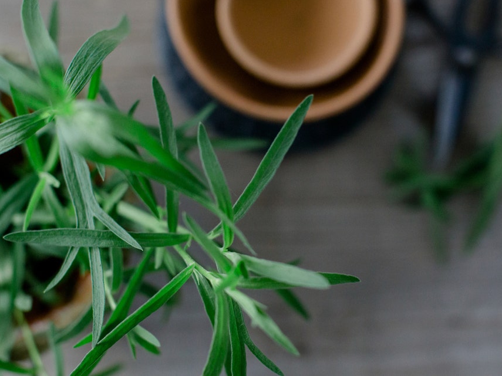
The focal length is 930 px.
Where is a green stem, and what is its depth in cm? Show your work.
Position in the image: (30, 344)
Endpoints: (17, 309), (43, 375)
Span in pixels = √((43 − 17)² + (375 − 309)²) = 71 px
Real span ≈ 2.8 cm
Distance = focal length × real span / span in pixels = 930 × 2.8 / 71 = 36.7 cm
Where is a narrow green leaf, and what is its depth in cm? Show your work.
Position in the image: (168, 145)
Endpoints: (155, 77), (175, 230)
Span in pixels = √((175 − 155)² + (230 − 77)²) = 154 px
Real span ≈ 4.8 cm
Distance = focal length × real span / span in pixels = 930 × 4.8 / 154 = 29.0 cm
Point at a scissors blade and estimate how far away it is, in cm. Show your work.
Position in the image: (449, 114)
Endpoints: (437, 169), (459, 68)
Span in pixels = √((459 − 437)² + (169 − 68)²) = 103 px
Real span ≈ 5.1 cm
Distance = focal length × real span / span in pixels = 930 × 5.1 / 103 = 46.0 cm
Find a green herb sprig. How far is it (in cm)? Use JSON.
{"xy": [457, 182], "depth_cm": 46.0}
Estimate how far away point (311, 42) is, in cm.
43.8
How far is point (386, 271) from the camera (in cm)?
46.6
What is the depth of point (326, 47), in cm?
43.4
